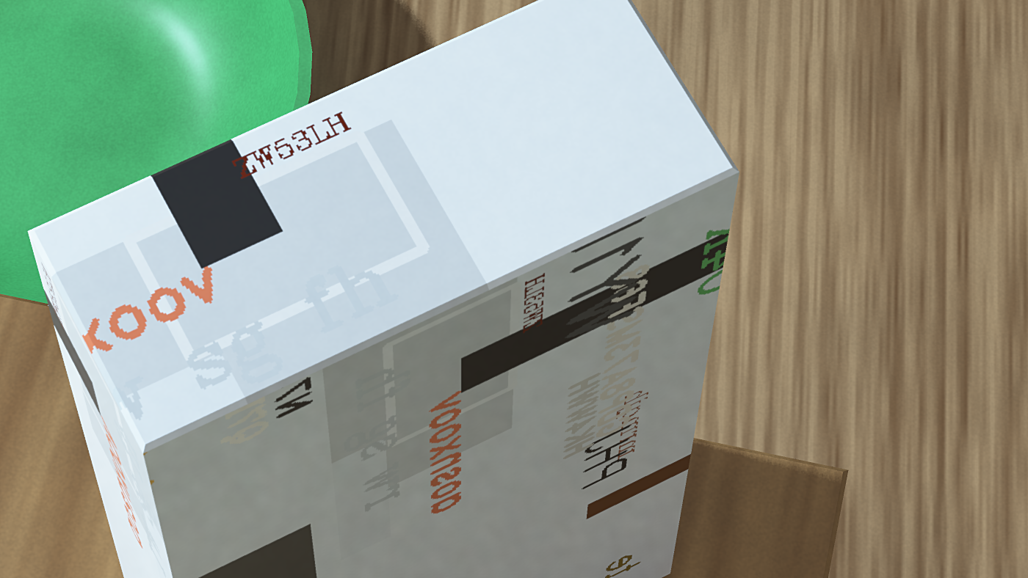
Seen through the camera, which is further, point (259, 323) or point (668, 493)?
point (668, 493)

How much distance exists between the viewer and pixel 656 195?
0.464 meters

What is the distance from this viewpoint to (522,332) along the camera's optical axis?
0.477m

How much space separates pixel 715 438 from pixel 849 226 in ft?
0.209

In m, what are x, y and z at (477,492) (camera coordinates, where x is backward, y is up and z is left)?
(-0.527, -0.034, 0.006)

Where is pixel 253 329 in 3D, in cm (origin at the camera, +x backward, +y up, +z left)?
(-45.3, -0.6, 3.7)

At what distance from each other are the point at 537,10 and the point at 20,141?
0.984ft

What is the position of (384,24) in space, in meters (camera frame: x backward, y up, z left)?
(-0.771, 0.064, 0.031)

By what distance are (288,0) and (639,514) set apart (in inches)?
8.10

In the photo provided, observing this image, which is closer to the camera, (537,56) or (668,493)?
(537,56)

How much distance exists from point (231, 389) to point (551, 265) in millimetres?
50

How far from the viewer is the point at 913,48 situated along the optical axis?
2.528ft

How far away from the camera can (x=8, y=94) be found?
757mm

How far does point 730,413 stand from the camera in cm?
72.9

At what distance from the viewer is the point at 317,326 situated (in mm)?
454

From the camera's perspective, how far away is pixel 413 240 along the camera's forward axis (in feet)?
1.509

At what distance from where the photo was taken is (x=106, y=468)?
517mm

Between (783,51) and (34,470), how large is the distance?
233 millimetres

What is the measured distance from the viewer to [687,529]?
625 mm

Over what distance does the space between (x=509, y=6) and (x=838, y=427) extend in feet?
0.439

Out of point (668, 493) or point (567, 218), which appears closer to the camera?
point (567, 218)
